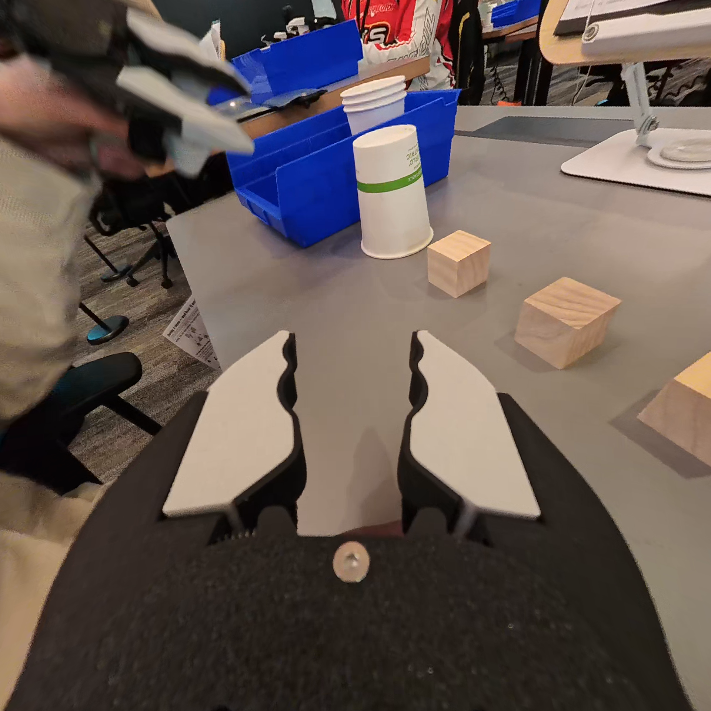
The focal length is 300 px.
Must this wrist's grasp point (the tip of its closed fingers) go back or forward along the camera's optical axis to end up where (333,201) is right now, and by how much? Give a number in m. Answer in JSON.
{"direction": "forward", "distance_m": 0.242}

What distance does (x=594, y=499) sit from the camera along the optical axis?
63 millimetres

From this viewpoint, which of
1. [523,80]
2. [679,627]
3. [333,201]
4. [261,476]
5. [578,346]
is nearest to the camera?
[261,476]

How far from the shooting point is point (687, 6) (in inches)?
9.56

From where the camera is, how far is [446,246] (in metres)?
0.268

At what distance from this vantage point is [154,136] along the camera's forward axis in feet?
0.767

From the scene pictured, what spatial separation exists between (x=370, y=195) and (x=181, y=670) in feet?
1.125

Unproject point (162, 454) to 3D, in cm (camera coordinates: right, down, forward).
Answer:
(-4.6, 2.4, 7.1)

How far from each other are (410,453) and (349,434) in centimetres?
13.8

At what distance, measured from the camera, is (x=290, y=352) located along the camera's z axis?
11.6 centimetres

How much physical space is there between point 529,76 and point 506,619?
2.693 m

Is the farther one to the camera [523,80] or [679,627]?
[523,80]

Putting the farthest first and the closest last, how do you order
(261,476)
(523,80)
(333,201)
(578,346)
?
(523,80)
(333,201)
(578,346)
(261,476)

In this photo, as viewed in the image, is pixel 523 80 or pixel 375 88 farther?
pixel 523 80

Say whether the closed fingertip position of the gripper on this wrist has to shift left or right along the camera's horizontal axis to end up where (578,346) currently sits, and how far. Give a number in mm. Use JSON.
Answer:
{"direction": "right", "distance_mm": 145}

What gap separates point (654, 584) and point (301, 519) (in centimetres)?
16.7

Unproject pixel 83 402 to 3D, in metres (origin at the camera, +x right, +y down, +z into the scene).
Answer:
(-0.315, 0.055, 0.345)

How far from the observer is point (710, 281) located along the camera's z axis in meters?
0.227

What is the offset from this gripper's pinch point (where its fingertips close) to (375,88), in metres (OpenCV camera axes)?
(0.027, -0.339, 0.246)

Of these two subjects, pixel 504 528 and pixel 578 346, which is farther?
pixel 578 346

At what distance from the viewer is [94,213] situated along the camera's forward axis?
184.4 cm

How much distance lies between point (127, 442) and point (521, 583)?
1561 mm

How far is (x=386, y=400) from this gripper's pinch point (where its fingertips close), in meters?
0.089

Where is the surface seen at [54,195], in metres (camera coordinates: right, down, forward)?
(-0.255, -0.135, 0.253)

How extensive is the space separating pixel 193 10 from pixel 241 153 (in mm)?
3758

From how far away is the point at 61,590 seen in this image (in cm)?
4.9

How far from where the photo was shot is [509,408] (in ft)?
0.281
